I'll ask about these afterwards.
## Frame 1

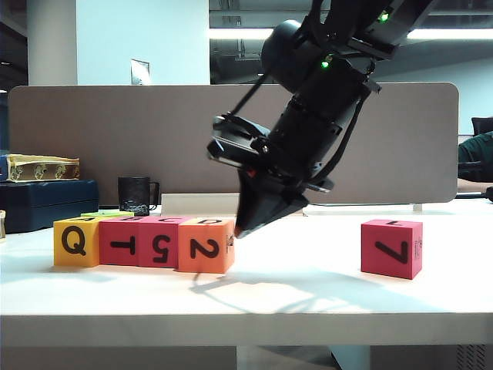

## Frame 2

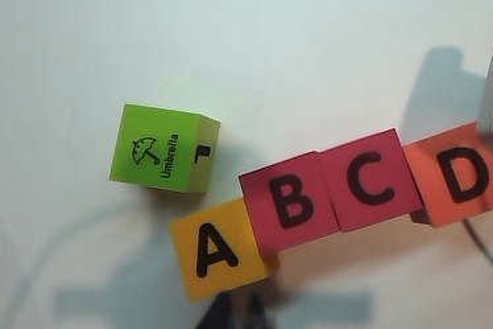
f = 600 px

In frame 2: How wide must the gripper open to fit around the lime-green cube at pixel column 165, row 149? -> 0.067 m wide.
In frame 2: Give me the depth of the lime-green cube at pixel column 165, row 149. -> Around 0.382 m.
